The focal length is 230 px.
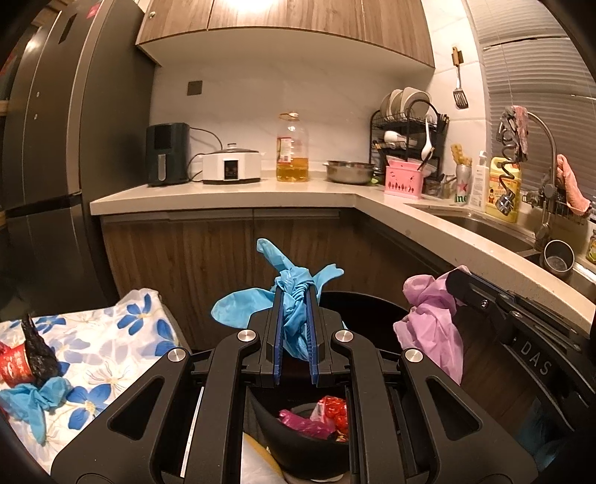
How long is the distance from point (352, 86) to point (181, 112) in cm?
100.6

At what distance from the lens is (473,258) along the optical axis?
0.877ft

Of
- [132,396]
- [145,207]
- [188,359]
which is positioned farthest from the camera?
[145,207]

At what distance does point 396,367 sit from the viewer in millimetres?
65

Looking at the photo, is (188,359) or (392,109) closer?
(188,359)

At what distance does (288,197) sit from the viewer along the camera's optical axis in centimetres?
70.6

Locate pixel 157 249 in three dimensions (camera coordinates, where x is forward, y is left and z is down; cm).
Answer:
(69.5, 48.6, 4.4)

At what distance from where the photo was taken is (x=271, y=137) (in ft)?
3.776

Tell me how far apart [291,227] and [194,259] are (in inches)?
13.97

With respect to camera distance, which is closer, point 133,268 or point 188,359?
point 188,359

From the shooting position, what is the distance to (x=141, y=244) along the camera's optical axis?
67.7 cm

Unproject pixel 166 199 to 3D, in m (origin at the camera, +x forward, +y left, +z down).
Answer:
(0.639, 0.415, -0.121)

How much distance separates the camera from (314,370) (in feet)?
0.216

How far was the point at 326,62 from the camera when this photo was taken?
1.034m

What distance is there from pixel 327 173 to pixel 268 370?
1.138m

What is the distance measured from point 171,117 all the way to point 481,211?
5.124ft

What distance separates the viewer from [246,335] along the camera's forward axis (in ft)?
0.251

